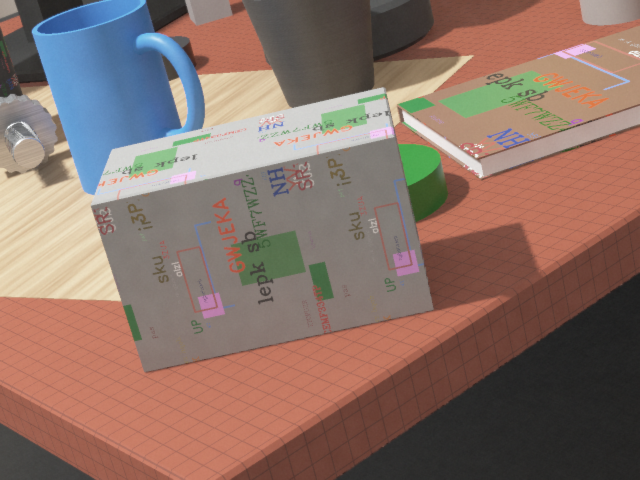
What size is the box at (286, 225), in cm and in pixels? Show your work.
Real size: about 12.4 cm
Endpoints: (110, 265), (409, 198)
Size in the image = sqrt((409 - 110)^2 + (265 - 198)^2) = 306 px
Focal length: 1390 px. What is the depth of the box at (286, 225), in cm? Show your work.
Distance = focal length * real size / size in the image = 1390 * 12.4 / 306 = 56.3 cm
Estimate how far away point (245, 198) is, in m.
0.554
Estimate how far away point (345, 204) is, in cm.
55.5
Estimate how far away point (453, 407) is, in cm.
206.4
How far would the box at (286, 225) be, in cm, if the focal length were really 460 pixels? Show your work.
Distance = focal length * real size / size in the image = 460 * 12.4 / 306 = 18.6 cm
